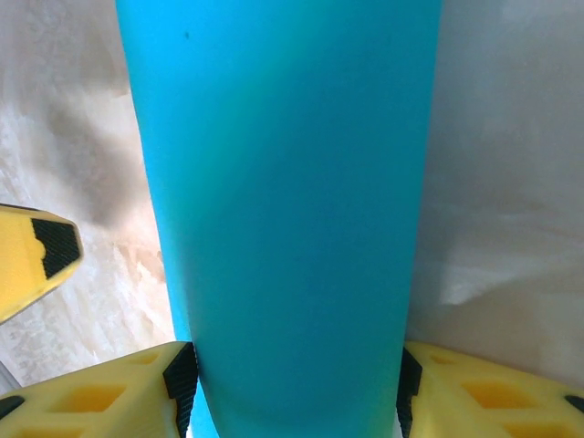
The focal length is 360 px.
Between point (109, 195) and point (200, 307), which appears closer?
point (200, 307)

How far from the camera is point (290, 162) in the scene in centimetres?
6.0

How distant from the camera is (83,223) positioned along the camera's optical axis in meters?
0.20

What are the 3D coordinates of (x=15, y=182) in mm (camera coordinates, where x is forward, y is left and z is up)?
(252, 196, 28)

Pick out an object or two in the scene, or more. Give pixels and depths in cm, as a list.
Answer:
- bulging paper (283, 201): 6.3 cm

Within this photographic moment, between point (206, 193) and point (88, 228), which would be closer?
point (206, 193)

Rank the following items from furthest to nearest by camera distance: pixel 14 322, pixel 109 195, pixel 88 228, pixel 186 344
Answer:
pixel 14 322, pixel 88 228, pixel 109 195, pixel 186 344

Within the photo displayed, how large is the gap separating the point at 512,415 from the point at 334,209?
1.77 inches

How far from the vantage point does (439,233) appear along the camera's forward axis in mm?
79

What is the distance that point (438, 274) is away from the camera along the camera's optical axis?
0.08 m

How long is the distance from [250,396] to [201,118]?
2.40 inches

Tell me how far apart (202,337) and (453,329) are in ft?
0.19

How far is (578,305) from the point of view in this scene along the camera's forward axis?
67mm

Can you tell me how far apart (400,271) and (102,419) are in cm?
6.0

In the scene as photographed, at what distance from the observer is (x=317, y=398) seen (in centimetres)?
7.8

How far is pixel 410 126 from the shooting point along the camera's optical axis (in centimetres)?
6.4

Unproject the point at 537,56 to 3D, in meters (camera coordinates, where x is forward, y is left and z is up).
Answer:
(0.061, -0.042, 0.028)

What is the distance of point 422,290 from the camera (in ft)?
0.28
